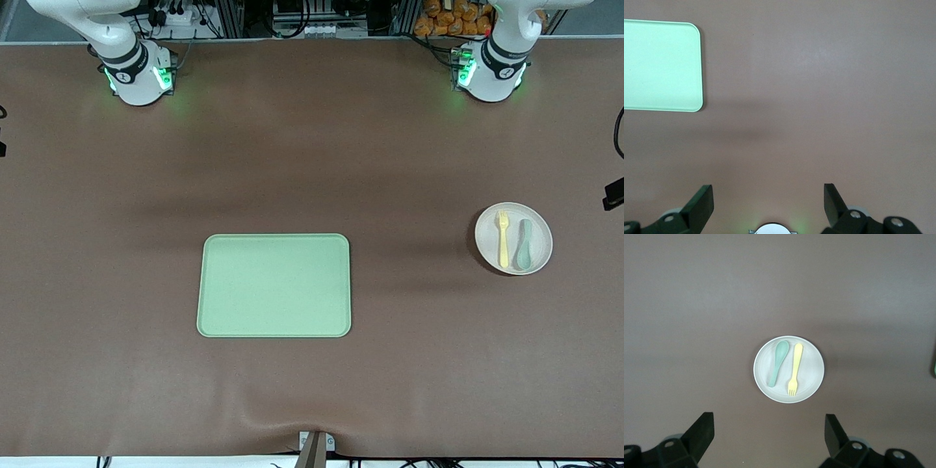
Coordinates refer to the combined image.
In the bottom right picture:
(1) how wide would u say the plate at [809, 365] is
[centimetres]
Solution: 20.3
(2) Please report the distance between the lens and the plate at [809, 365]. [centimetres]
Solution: 55.1
